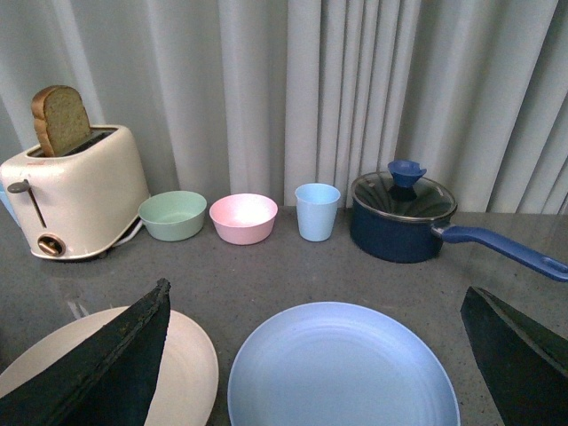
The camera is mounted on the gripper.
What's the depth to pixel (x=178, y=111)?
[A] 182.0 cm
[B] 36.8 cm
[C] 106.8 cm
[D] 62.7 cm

D

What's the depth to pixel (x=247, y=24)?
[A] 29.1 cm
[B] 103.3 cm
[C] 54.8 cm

C

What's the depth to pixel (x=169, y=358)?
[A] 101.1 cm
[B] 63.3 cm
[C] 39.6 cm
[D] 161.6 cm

C

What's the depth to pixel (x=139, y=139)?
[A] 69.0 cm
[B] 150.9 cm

A

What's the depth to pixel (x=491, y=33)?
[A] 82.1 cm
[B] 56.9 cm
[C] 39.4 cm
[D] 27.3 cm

B

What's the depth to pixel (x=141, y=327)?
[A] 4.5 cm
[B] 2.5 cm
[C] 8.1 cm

C

